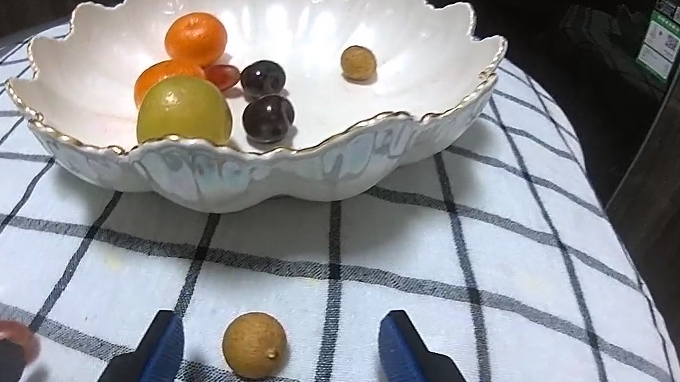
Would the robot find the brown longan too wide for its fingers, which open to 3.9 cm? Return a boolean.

false

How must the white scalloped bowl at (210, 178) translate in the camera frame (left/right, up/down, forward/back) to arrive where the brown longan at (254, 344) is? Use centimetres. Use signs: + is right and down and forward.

(1.4, 5.4, -0.5)

